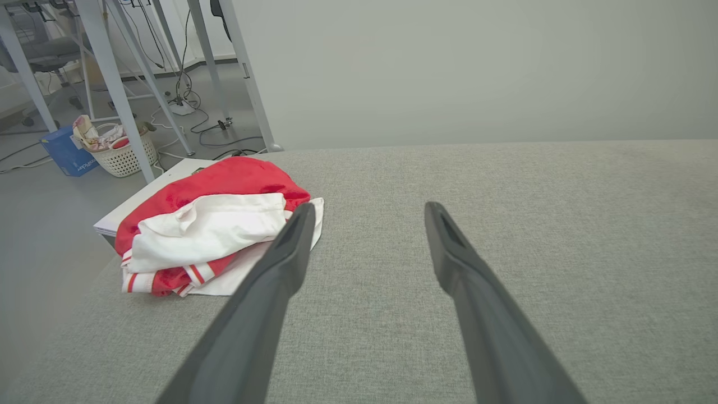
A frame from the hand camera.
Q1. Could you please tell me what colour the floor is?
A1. The floor is grey.

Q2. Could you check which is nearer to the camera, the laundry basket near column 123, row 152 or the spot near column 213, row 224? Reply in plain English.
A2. Of the laundry basket near column 123, row 152 and the spot near column 213, row 224, the one in front from the camera's view is the spot near column 213, row 224.

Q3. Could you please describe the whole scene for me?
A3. A gripper's two dark fingers reach over a surface covered in woven fabric, with a folded bundle of cloth lying to the left. Behind it is a plain pale panel, and at the upper left there are table legs, loose cables, a basket and a box on the floor.

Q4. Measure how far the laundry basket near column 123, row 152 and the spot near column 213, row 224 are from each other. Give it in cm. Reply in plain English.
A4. The straight-line distance between the laundry basket near column 123, row 152 and the spot near column 213, row 224 is 122.2 centimetres.

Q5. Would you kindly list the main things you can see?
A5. Folded fabric, gripper fingers, a basket, a box, table legs, cables and an office chair.

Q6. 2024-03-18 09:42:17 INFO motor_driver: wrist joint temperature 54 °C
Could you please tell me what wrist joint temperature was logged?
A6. The logged wrist joint temperature was 54 °C.

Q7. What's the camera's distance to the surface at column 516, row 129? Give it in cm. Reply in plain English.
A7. The surface at column 516, row 129 has a depth from the camera of 63.5 centimetres.

